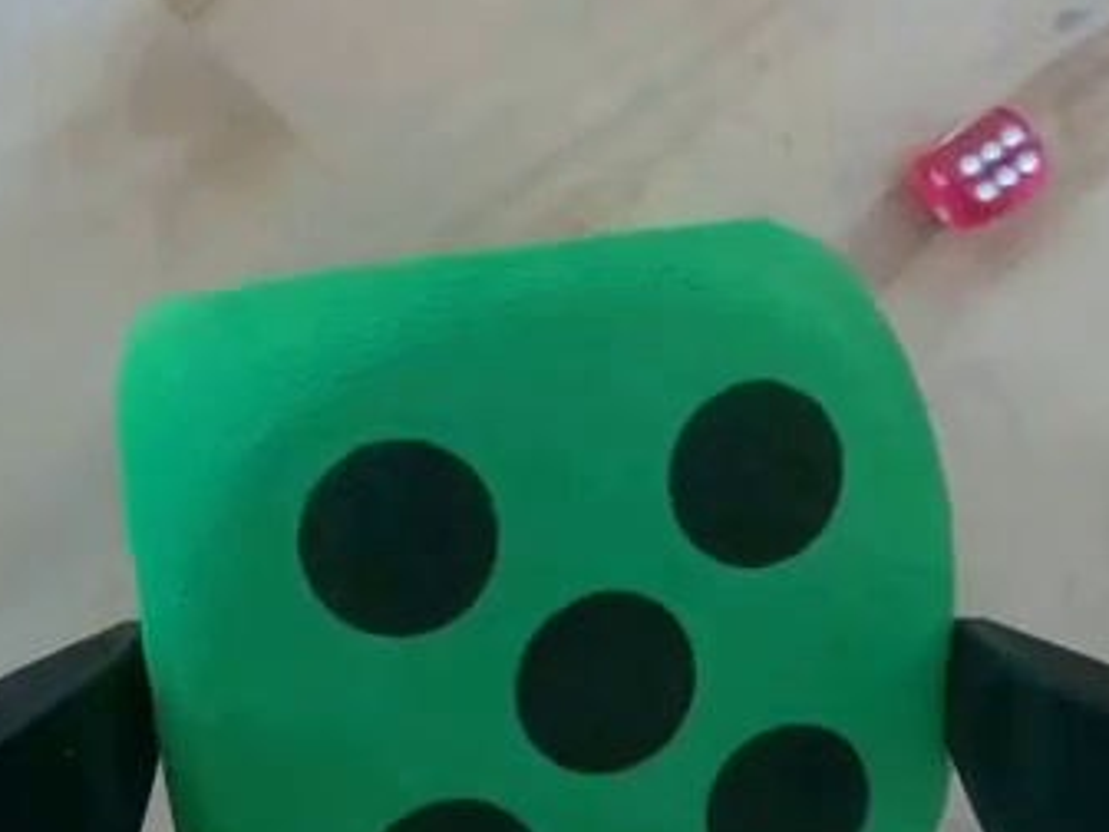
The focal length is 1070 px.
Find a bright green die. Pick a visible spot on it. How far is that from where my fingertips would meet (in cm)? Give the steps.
Where the fingertips would meet: at (560, 659), depth ≈ 11.0 cm
Bright green die: at (536, 628), depth ≈ 9.4 cm
Ahead = object depth − fingertip depth = 9.4 − 11.0 = -1.6 cm
Right of the fingertips ≈ -0.4 cm
Down from the fingertips ≈ -0.5 cm
Total distance = √(ahead² + right² + down²) = √((-1.6)² + (-0.4)² + (-0.5)²) = 1.7 cm
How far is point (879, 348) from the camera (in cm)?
9.7
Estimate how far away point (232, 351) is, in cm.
8.9
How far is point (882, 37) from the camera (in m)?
0.167
